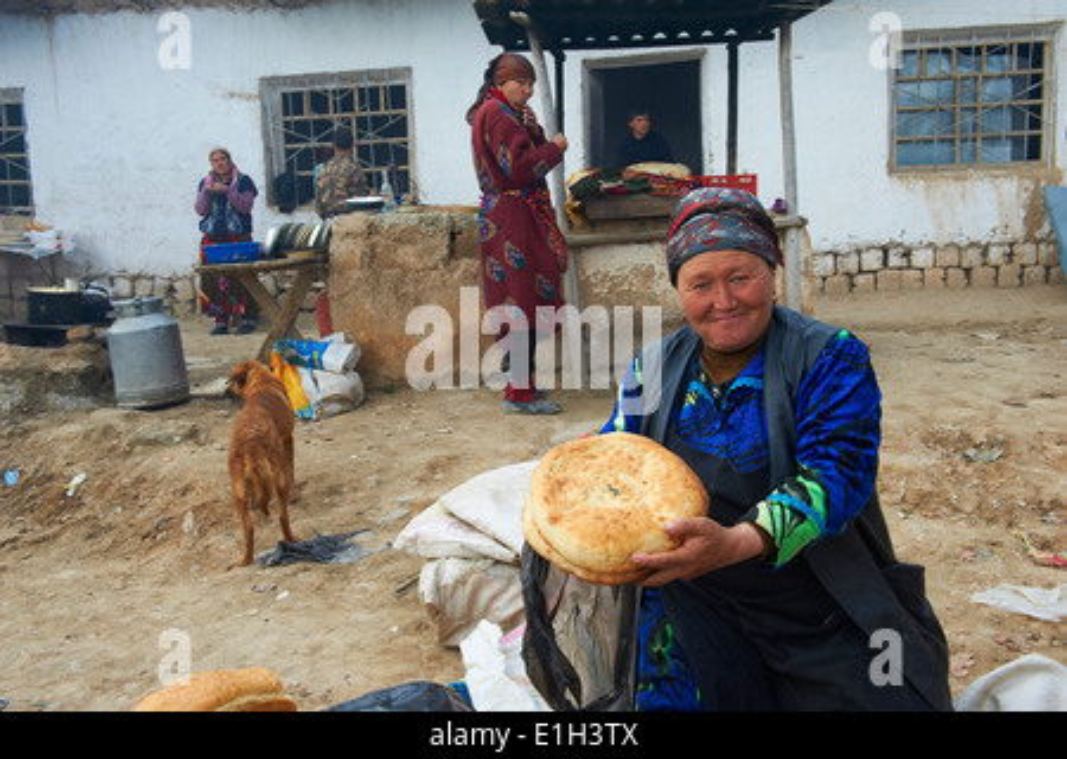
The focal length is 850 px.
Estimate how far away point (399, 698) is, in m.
1.548
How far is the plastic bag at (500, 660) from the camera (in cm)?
204.5
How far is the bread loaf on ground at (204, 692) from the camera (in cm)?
153.8
